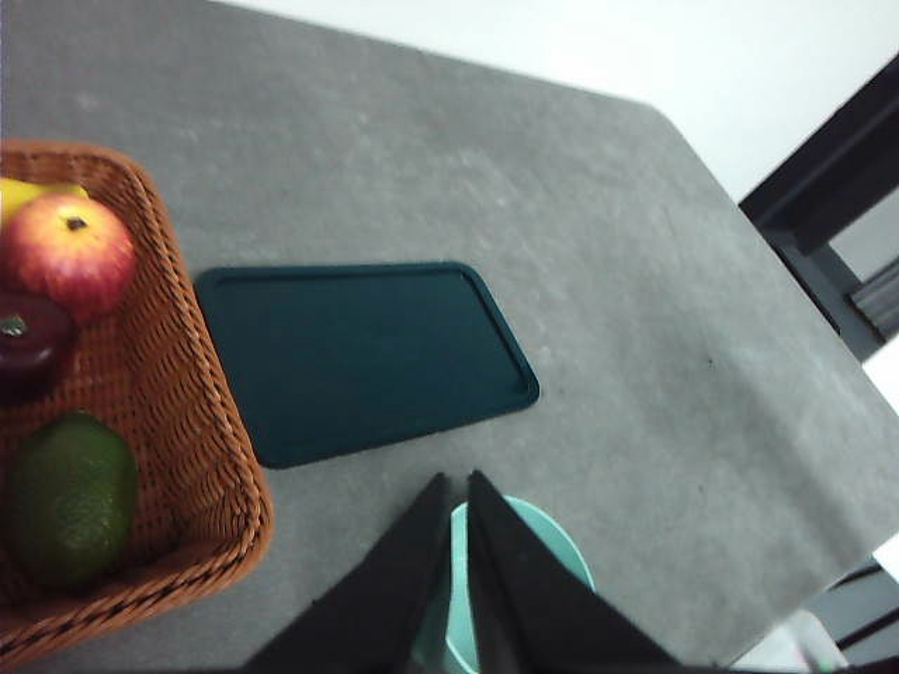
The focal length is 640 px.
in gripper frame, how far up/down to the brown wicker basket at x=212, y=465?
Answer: 114 mm down
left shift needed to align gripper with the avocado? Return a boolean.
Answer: True
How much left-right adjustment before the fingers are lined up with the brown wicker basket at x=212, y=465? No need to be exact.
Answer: 134 mm left
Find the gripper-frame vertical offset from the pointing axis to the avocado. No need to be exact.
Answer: 99 mm down
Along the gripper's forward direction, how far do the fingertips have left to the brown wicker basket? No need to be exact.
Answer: ~193 mm
